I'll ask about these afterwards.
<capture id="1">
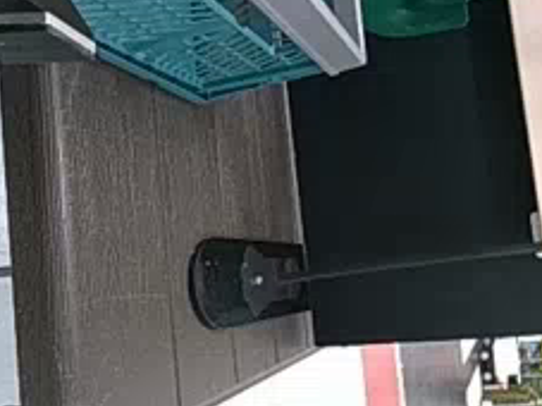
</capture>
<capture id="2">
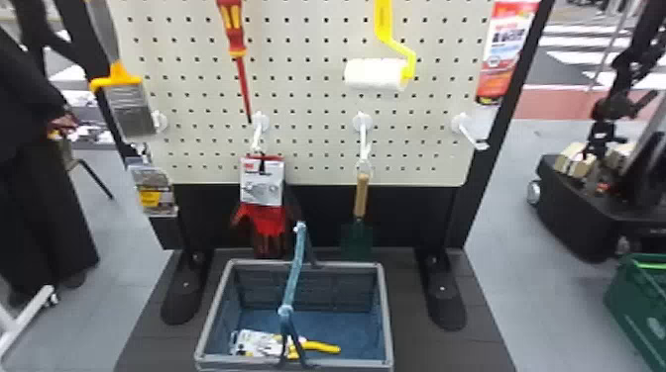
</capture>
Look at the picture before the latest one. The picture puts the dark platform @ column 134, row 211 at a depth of 38.6 cm.
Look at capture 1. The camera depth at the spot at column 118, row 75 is 39.3 cm.
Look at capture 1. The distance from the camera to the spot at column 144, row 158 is 40.3 cm.
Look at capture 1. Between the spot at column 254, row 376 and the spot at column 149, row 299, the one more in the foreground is the spot at column 149, row 299.
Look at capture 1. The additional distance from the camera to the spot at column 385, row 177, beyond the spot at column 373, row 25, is 12.3 cm.
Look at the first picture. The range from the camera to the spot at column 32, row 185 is 33.2 cm.
